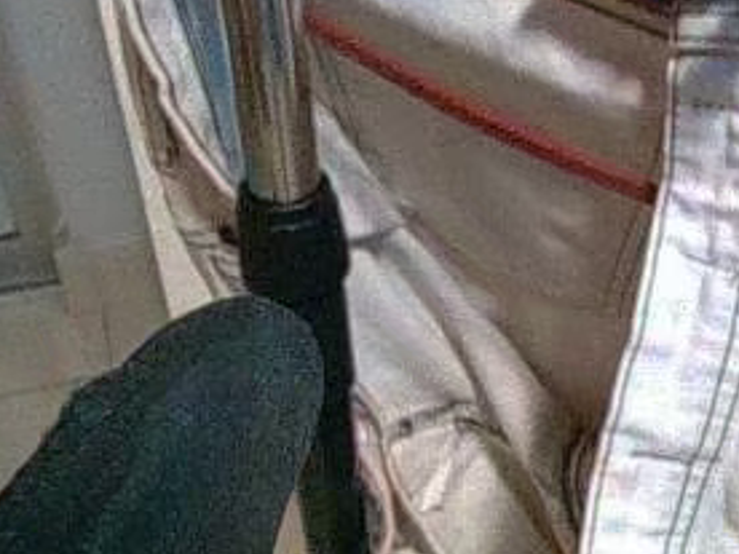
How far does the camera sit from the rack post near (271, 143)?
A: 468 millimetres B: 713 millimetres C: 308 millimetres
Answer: C
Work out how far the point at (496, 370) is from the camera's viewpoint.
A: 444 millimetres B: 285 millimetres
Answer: A
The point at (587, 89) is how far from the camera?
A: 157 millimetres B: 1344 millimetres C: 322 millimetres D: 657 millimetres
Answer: C
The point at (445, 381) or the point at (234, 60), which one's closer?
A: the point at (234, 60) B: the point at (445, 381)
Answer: A
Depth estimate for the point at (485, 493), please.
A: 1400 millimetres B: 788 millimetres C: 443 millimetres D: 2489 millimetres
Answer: C
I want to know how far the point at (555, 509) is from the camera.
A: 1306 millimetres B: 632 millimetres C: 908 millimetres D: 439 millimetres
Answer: D
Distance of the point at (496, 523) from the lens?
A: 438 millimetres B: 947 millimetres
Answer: A
